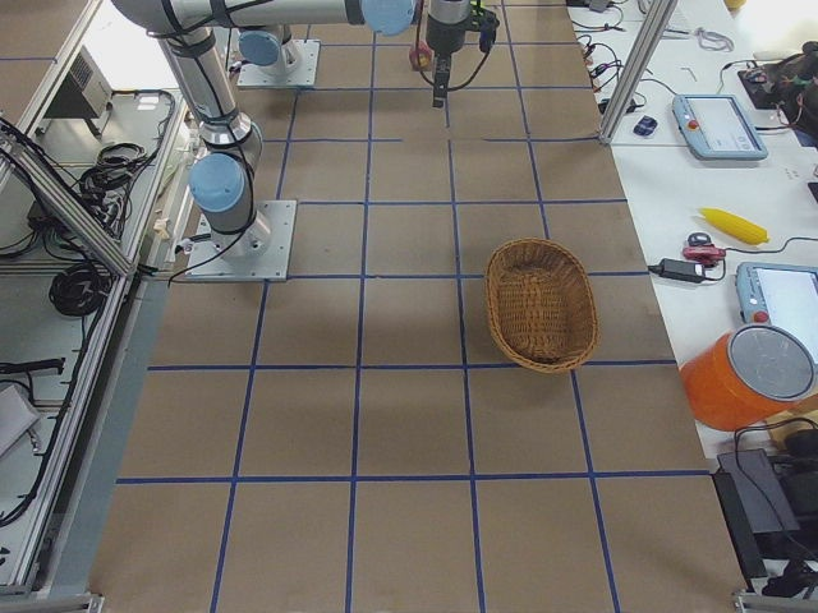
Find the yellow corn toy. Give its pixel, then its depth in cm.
(729, 225), 130.8 cm
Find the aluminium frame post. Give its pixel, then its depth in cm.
(655, 30), 110.0 cm
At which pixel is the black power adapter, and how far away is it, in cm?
(669, 266), 126.2 cm
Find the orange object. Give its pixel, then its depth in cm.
(749, 376), 91.1 cm
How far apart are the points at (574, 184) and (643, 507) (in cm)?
84.4
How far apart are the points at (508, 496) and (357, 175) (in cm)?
92.6
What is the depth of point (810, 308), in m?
1.192
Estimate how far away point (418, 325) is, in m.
1.118
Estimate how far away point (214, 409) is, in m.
1.020
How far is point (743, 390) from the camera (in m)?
0.912
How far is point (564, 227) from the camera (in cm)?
125.5
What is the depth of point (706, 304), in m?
1.225
